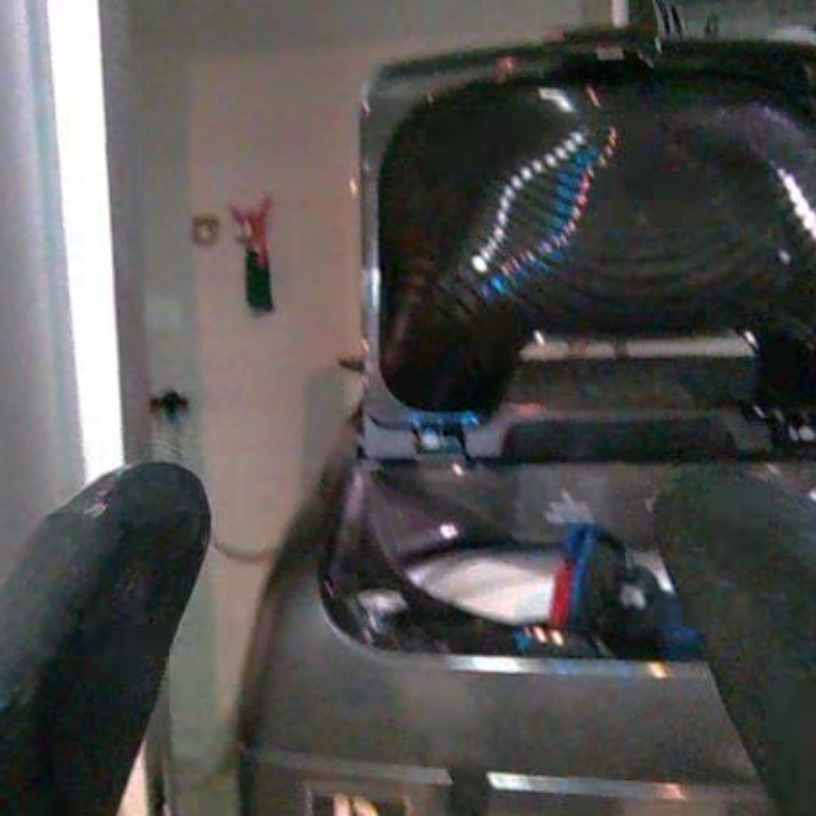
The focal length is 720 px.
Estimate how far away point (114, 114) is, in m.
0.280
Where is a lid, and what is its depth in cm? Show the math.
Position in the image: (576, 196)
Edges: (607, 41), (620, 440)
Size in the image = √((620 − 607)² + (440 − 41)²) = 399 px
Actual size ≈ 35.4 cm
Distance from the camera = focal length × actual size ÷ size in the image = 720 × 35.4 ÷ 399 = 63.9 cm
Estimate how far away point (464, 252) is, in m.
0.631
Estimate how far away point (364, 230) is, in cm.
67.3
